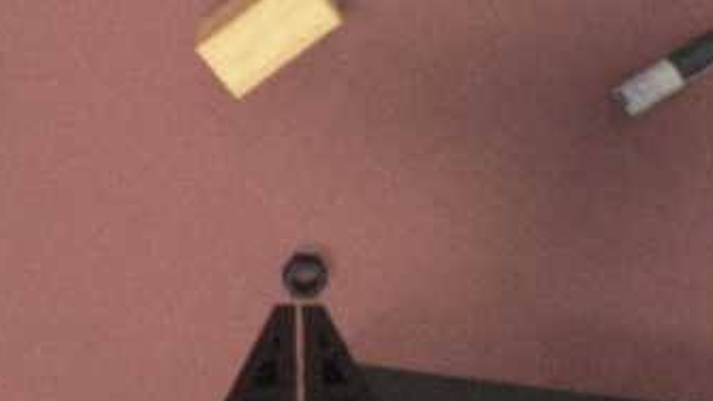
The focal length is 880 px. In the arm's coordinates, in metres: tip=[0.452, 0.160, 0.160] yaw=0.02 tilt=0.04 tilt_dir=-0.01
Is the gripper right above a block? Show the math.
Block: pixel (267, 24)
Going straight down, the gripper lands at: (276, 65)
Offset right in the picture ≈ -0.003 m
Offset up in the picture ≈ 0.017 m
Picture right, in the arm's axes = (cos(yaw), sin(yaw)) = (cos(0.02), sin(0.02)) = (1.000, 0.020)
Picture up, in the arm's axes = (-sin(yaw), cos(yaw)) = (-0.020, 1.000)
Move = offset right × picture right + offset up × picture up = -0.003 × (1.000, 0.020) + 0.017 × (-0.020, 1.000) = (-0.003, 0.017) m
New position = tip + move = (0.452, 0.160) + (-0.003, 0.017) = (0.449, 0.177) m
Length of the move = √((-0.003)² + 0.017²) = 0.017 m
Lined up (within 0.02 m)? 0.017 < 0.02, so yes
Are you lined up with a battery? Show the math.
Battery: pixel (671, 73)
Going straight down, the gripper lands at: (276, 65)
Offset right in the picture ≈ 0.172 m
Offset up in the picture ≈ -0.017 m
Picture right, in the arm's axes = (cos(yaw), sin(yaw)) = (cos(0.02), sin(0.02)) = (1.000, 0.020)
Picture up, in the arm's axes = (-sin(yaw), cos(yaw)) = (-0.020, 1.000)
Move = offset right × picture right + offset up × picture up = 0.172 × (1.000, 0.020) + (-0.017) × (-0.020, 1.000) = (0.172, -0.014) m
New position = tip + move = (0.452, 0.160) + (0.172, -0.014) = (0.624, 0.146) m
Length of the move = √(0.172² + (-0.014)²) = 0.173 m
Lined up (within 0.02 m)? 0.173 ≥ 0.02, so no
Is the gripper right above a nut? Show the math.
Nut: pixel (304, 286)
Going straight down, the gripper lands at: (276, 65)
Offset right in the picture ≈ 0.012 m
Offset up in the picture ≈ -0.124 m
Picture right, in the arm's axes = (cos(yaw), sin(yaw)) = (cos(0.02), sin(0.02)) = (1.000, 0.020)
Picture up, in the arm's axes = (-sin(yaw), cos(yaw)) = (-0.020, 1.000)
Move = offset right × picture right + offset up × picture up = 0.012 × (1.000, 0.020) + (-0.124) × (-0.020, 1.000) = (0.014, -0.124) m
New position = tip + move = (0.452, 0.160) + (0.014, -0.124) = (0.466, 0.036) m
Length of the move = √(0.014² + (-0.124)²) = 0.125 m
Lined up (within 0.02 m)? 0.125 ≥ 0.02, so no
